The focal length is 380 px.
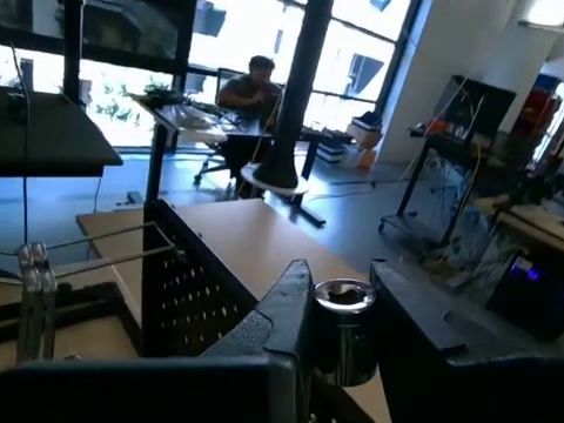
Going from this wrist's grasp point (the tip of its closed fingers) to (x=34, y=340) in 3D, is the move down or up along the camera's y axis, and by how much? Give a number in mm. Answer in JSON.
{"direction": "down", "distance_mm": 68}

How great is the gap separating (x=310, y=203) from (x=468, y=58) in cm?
301.2

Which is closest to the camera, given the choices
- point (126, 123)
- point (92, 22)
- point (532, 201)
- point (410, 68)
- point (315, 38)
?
point (315, 38)

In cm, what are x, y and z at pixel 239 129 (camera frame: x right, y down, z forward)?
(-27.1, -52.6, 248.4)

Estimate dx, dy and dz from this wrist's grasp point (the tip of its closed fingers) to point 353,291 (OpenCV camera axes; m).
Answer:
(0.000, 0.001, -0.012)

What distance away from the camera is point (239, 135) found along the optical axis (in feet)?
7.80

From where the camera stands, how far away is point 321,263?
1207 mm

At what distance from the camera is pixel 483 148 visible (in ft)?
9.12

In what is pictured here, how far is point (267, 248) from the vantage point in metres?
1.22

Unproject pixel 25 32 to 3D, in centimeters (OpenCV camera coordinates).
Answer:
(-192.2, -134.5, 297.4)

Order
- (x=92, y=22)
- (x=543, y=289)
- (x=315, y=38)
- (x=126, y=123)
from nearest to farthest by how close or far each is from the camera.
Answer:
(x=315, y=38)
(x=543, y=289)
(x=92, y=22)
(x=126, y=123)

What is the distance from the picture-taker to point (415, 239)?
3.54 metres

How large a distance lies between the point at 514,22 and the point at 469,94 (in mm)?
2584

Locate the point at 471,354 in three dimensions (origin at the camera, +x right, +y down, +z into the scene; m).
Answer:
(0.029, 0.022, 0.056)

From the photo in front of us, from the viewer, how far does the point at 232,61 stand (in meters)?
3.77

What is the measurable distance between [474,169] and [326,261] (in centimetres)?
221.8

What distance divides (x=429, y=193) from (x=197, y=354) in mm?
4526

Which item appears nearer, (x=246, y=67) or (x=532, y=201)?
(x=532, y=201)

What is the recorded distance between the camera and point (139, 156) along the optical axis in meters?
3.64

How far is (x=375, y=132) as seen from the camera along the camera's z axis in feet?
14.41

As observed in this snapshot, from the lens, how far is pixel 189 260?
30.2cm

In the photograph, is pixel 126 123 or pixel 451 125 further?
pixel 126 123

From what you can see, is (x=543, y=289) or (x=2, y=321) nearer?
(x=2, y=321)

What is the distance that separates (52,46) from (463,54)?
446.3cm

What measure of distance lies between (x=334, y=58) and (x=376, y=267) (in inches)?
174.07

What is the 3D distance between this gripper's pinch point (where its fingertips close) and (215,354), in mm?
55

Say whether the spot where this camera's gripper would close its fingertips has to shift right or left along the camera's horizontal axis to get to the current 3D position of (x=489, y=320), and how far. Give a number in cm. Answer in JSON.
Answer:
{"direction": "right", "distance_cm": 148.7}
